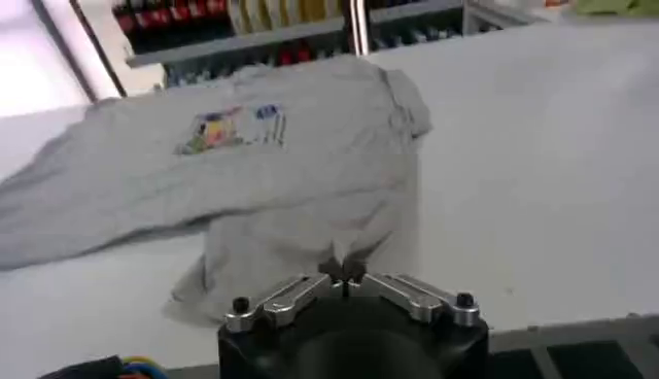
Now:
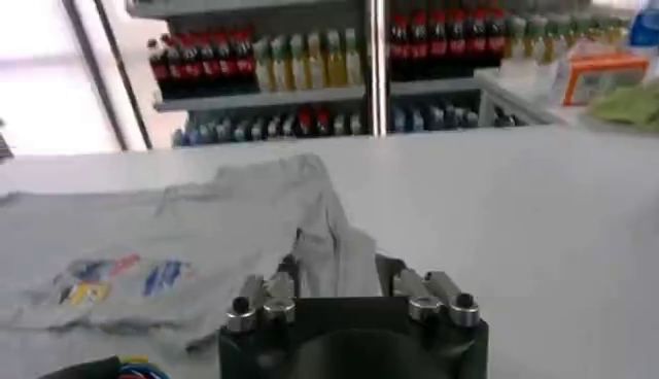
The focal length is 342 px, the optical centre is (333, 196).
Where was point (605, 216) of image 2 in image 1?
[586, 96]
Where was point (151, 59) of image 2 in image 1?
[115, 9]
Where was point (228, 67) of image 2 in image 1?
[197, 10]
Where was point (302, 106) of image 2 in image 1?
[281, 46]
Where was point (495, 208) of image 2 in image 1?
[481, 101]
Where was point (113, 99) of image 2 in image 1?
[81, 62]
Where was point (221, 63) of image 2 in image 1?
[190, 6]
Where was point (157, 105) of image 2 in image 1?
[128, 60]
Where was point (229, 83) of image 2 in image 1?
[201, 28]
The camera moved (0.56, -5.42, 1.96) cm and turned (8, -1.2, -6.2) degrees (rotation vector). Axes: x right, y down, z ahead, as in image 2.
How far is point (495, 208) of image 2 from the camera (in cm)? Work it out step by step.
Same point in image 1: (481, 101)
Lens distortion: small
With the camera's turn undone = (481, 101) rotated by (-8, 1.2, 6.2) degrees = (492, 167)
Parallax in y = 167 - 208 = -41 px
Pixels from centre = 167 - 196 = -29 px
Depth = (focal length * move down - pixels from centre * move ahead) / parallax = (342 * (-5.42) - (-29) * 1.96) / (-41) = (-1853.64 - (-56.84)) / (-41) = -1796.8 / (-41) = 43.8 cm
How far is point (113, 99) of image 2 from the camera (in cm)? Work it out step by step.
Same point in image 1: (81, 62)
Lens distortion: small
With the camera's turn undone = (81, 62) rotated by (-8, 1.2, 6.2) degrees = (116, 92)
Parallax in y = 92 - 99 = -7 px, too small to triangulate
Estimated depth: about 206.2 cm
